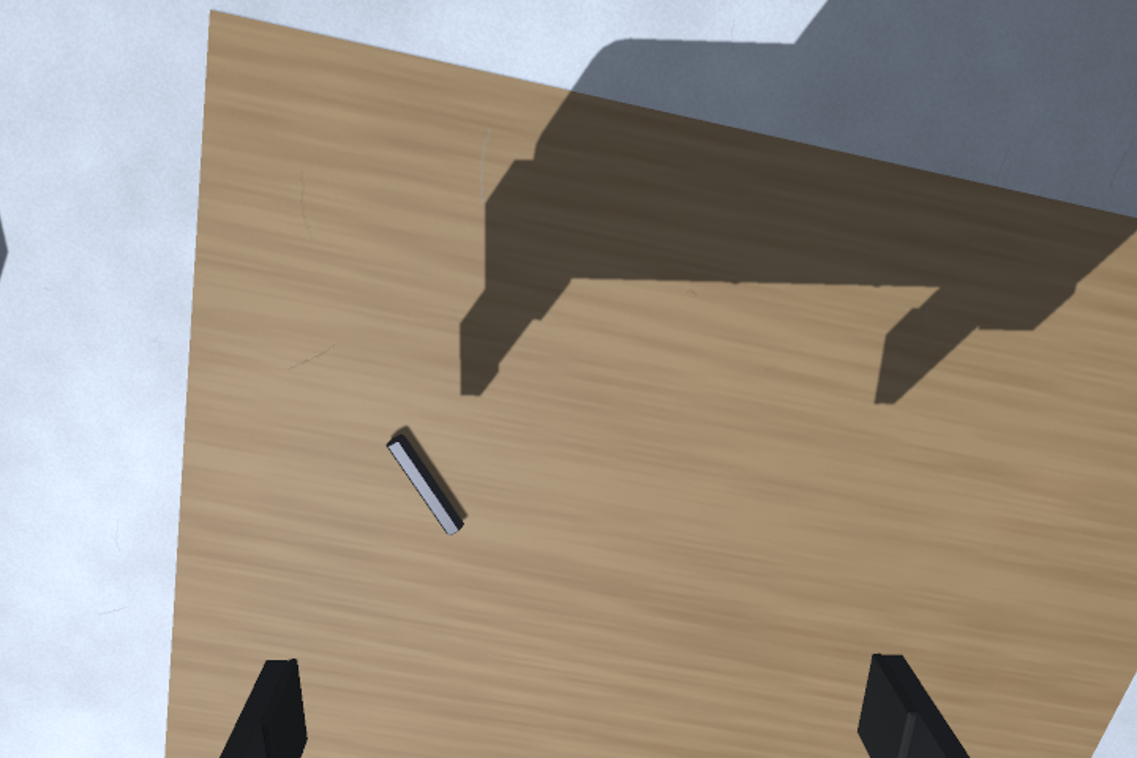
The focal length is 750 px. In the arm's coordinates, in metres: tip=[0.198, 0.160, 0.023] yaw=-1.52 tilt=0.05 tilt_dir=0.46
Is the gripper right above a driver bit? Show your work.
Driver bit: at (425, 484)
Going straight down, the gripper lands at: (574, 500)
Gap right in the image ≈ -0.041 m
Gap up in the image ≈ 0.007 m
Image right, in the arm's axes = (cos(yaw), sin(yaw)) = (cos(-1.52), sin(-1.52)) = (0.051, -0.999)
Image up, in the arm's axes = (-sin(yaw), cos(yaw)) = (0.999, 0.051)
Move = gap right × image right + gap up × image up = -0.041 × (0.051, -0.999) + 0.007 × (0.999, 0.051) = (0.005, 0.041) m
New position = tip + move = (0.198, 0.160) + (0.005, 0.041) = (0.203, 0.201) m
Length of the move = √(0.005² + 0.041²) = 0.041 m
Lined up (within 0.02 m)? 0.041 ≥ 0.02, so no
